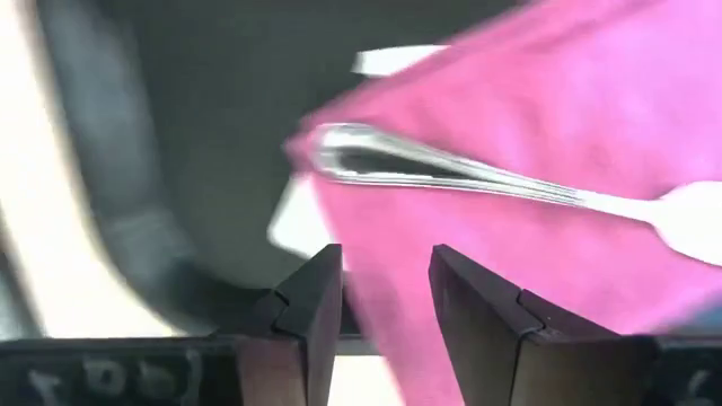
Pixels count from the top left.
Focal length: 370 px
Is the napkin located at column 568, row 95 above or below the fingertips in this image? Above.
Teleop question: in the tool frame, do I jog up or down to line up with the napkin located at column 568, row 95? Up.
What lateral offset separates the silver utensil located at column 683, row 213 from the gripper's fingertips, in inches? Right 4.0 inches.
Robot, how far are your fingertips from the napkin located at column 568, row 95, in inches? 3.3 inches.
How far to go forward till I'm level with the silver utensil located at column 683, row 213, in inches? 0.8 inches.
